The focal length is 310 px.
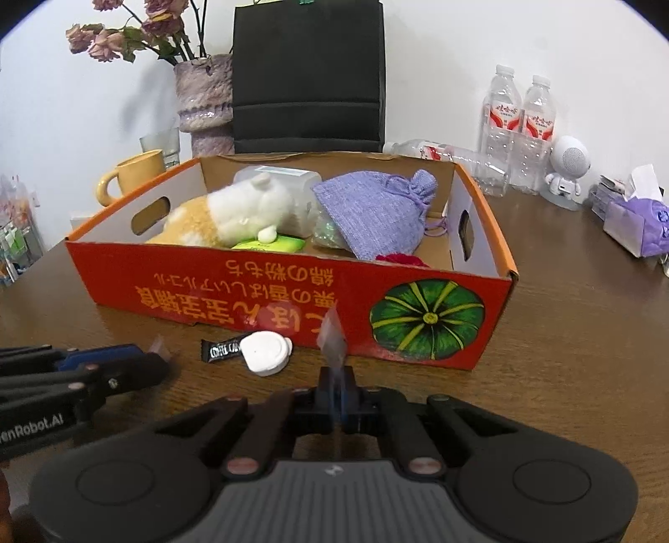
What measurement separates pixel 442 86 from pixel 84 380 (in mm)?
617

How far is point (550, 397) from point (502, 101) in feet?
1.56

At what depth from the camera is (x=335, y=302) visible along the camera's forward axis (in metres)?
0.16

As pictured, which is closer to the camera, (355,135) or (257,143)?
(355,135)

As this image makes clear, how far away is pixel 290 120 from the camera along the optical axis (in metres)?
0.44

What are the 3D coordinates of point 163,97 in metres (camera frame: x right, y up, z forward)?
(-0.425, 0.503, 0.557)

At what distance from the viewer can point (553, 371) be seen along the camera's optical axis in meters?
0.17

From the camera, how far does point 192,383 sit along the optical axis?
0.17m

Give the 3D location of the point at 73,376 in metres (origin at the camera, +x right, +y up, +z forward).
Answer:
(-0.115, -0.033, 0.098)

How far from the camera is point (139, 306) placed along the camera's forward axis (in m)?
0.21

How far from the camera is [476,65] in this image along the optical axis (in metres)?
0.39

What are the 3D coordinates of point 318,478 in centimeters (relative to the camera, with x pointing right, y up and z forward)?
(-0.3, -3.4, 5.2)

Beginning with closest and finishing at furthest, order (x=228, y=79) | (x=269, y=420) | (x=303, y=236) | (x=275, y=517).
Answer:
(x=275, y=517), (x=269, y=420), (x=303, y=236), (x=228, y=79)

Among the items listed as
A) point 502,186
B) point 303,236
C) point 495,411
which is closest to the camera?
point 495,411

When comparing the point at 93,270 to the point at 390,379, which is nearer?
the point at 390,379

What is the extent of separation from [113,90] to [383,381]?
99.2 cm

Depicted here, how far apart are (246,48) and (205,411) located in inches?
21.56

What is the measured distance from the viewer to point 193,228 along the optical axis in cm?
21.7

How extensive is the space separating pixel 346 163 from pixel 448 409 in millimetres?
307

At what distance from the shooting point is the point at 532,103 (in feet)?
1.20

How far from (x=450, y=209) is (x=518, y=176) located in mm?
284

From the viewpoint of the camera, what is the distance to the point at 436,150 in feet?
1.43

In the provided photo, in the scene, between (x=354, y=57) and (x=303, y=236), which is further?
(x=354, y=57)
